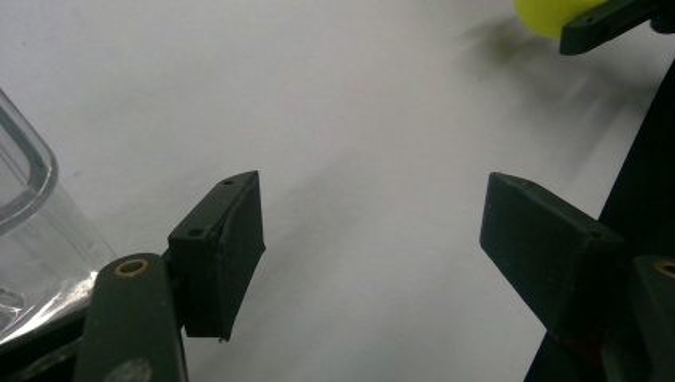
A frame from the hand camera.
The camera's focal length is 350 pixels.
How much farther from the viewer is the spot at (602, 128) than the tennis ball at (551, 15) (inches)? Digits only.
2.5
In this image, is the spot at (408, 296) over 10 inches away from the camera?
no
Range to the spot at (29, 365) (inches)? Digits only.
2.1
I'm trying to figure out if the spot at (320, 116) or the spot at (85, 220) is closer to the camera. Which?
spot at (85, 220)
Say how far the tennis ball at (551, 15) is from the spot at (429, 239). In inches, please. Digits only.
5.9
